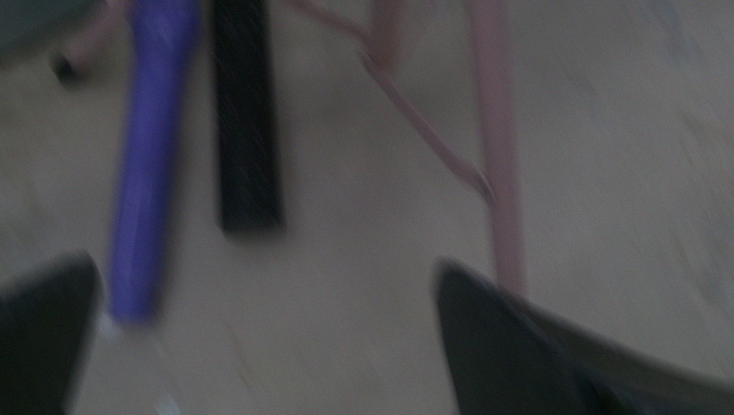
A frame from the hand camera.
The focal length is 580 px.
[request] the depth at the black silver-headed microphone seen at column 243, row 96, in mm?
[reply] 359 mm
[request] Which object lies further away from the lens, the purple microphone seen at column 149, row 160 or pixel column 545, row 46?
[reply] pixel column 545, row 46
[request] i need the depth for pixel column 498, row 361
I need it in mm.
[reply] 109 mm
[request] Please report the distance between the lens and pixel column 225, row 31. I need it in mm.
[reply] 373 mm
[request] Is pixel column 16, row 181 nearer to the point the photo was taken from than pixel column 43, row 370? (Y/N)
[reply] N
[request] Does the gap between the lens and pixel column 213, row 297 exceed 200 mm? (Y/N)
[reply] Y
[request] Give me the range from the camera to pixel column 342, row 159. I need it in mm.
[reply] 388 mm
